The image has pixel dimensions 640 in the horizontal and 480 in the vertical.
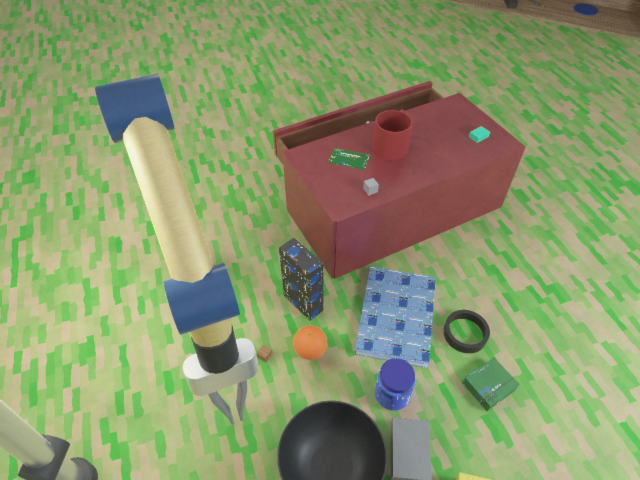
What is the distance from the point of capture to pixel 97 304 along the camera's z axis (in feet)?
3.707

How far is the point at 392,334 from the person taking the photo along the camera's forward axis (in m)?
1.059

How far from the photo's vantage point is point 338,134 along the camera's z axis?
120.4 centimetres

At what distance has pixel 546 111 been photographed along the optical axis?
159.5cm

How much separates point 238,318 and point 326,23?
1.369m

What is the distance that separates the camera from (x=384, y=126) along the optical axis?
45.91 inches

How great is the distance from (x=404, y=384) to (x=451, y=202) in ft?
1.562

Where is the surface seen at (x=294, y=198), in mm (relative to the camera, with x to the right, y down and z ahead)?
(-62, -102, 1213)

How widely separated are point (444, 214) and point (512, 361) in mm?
372

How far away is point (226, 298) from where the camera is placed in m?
0.643

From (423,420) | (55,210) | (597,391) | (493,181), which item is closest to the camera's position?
(423,420)

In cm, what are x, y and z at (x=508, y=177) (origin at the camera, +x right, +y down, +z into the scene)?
(46.7, -15.5, 122.8)

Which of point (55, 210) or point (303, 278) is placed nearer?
point (303, 278)

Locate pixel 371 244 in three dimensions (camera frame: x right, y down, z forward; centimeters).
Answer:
(11.9, 1.0, 114.4)

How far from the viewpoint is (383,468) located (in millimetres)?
842

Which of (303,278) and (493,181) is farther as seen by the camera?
(493,181)

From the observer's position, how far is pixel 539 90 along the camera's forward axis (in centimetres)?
167.1

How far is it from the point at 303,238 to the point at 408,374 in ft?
1.536

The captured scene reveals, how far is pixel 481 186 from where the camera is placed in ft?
3.926

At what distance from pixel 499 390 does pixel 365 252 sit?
406 millimetres

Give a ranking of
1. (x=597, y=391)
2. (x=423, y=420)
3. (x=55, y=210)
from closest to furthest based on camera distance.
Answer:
(x=423, y=420) < (x=597, y=391) < (x=55, y=210)

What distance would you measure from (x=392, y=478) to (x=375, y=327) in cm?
30.5
